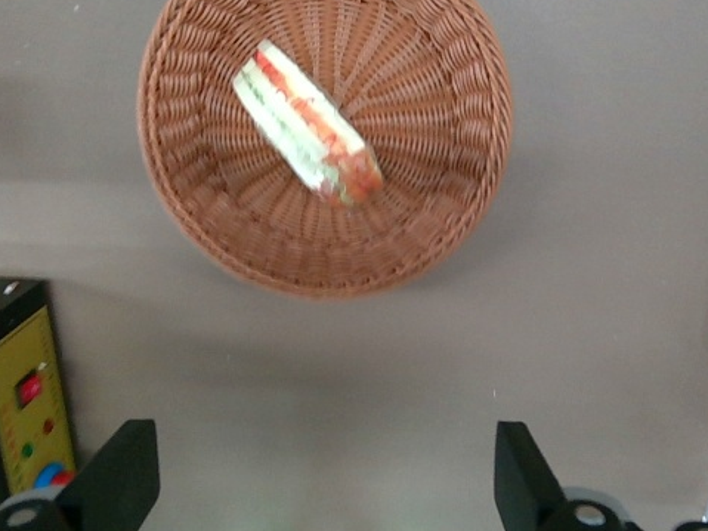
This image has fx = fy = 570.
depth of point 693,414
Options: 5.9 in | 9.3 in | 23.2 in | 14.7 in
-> 23.2 in
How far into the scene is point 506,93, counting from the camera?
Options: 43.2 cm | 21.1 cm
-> 43.2 cm
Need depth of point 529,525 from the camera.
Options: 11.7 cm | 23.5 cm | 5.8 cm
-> 11.7 cm
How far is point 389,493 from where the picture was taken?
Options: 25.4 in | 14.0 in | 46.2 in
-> 25.4 in
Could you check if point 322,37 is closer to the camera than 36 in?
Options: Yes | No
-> Yes
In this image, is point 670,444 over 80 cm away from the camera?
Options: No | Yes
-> No
